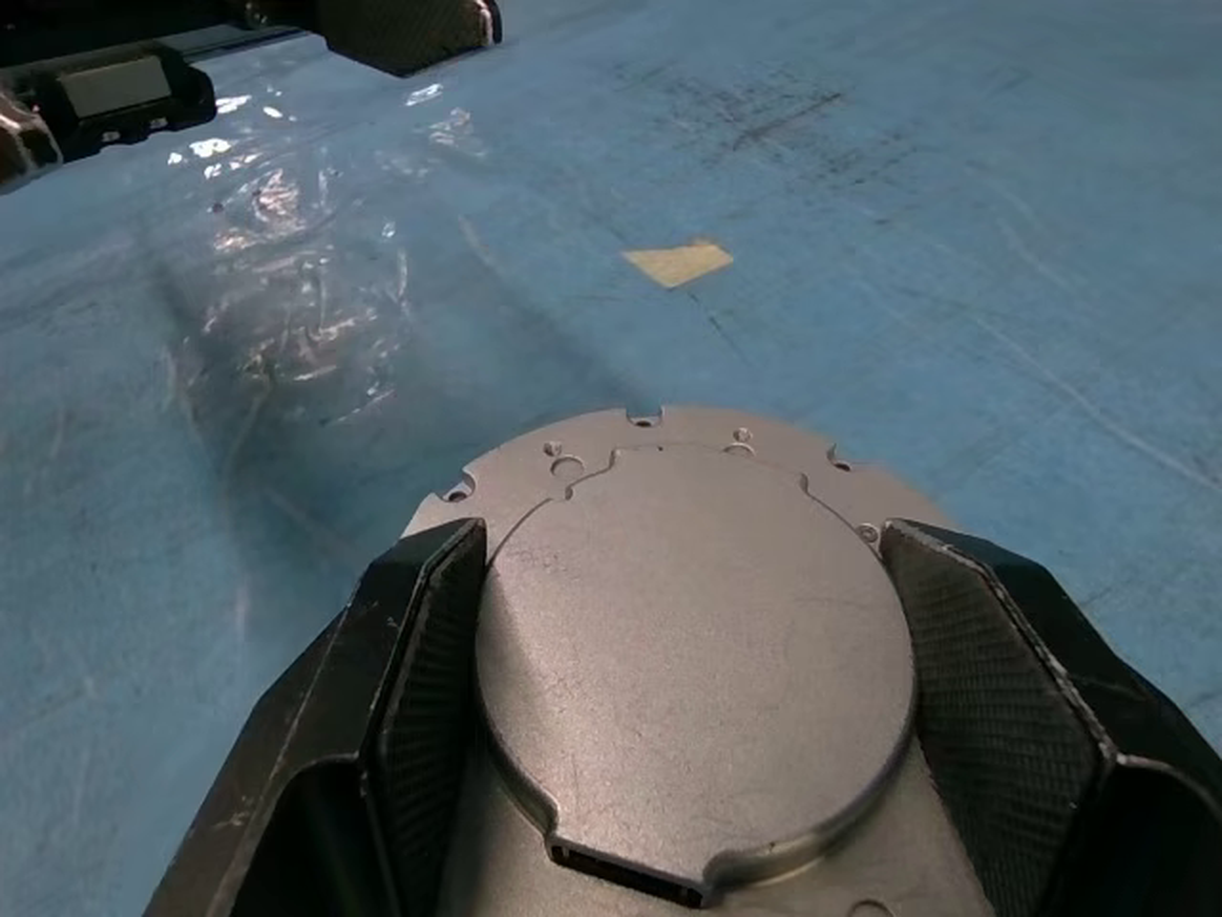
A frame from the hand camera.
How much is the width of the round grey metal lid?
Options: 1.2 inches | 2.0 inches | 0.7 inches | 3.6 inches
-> 2.0 inches
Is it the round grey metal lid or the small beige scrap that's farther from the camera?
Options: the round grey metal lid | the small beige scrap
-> the small beige scrap
